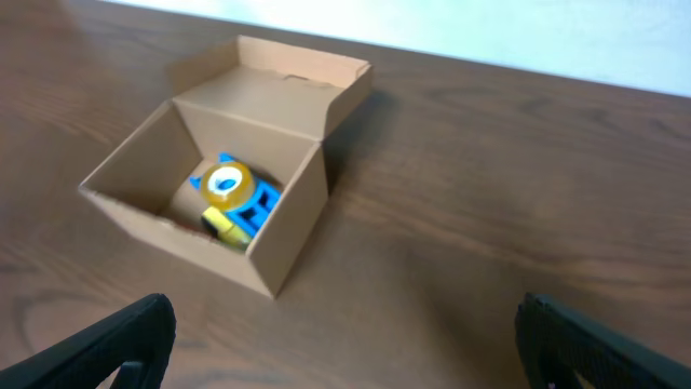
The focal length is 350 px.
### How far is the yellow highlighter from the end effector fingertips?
Roughly 304 millimetres.

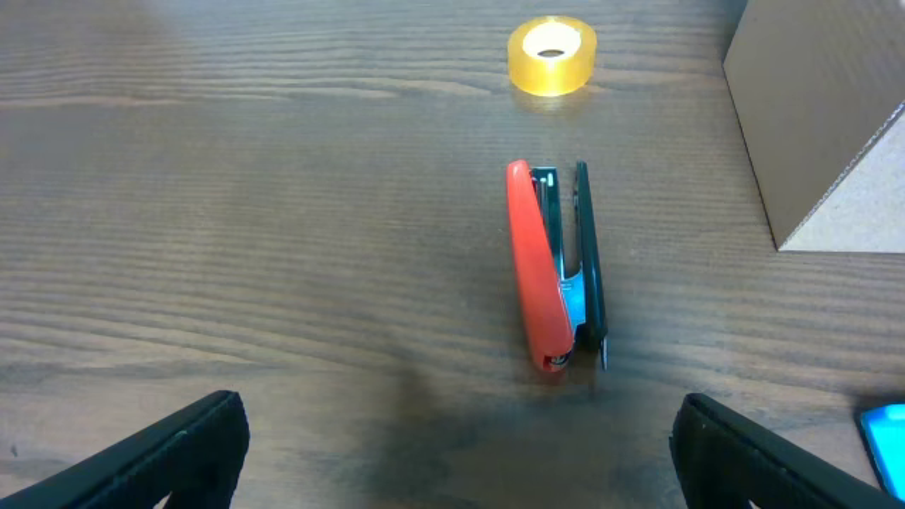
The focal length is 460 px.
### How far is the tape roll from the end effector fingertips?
Roughly 251 millimetres.

